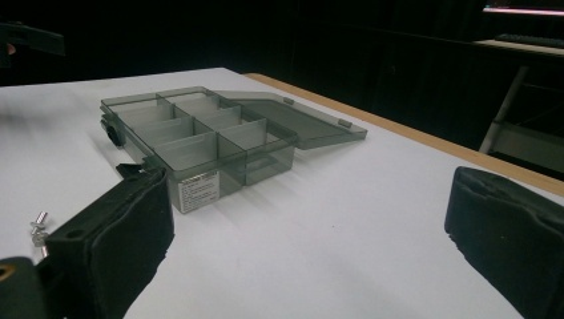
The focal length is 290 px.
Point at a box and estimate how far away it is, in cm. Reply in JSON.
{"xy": [222, 136], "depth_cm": 27.2}
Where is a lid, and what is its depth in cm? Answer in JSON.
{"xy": [322, 129], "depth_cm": 39.9}
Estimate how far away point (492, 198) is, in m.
0.071
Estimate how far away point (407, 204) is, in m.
0.273
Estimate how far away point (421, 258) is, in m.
0.216
